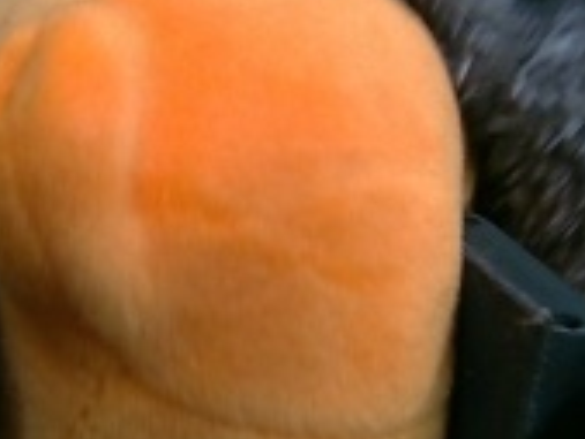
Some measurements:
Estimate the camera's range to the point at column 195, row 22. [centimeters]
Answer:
7.9 cm
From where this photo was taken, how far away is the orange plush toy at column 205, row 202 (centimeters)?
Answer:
7.4 cm
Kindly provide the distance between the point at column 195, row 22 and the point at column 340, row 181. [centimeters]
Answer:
2.3 cm
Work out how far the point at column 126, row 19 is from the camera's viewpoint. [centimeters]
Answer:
7.8 cm
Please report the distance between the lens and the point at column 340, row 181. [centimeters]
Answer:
7.7 cm
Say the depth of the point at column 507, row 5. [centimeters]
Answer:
11.4 cm
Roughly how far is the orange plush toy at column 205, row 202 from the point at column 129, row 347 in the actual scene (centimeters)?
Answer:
1.6 cm
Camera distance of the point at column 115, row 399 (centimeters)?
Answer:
7.1 cm
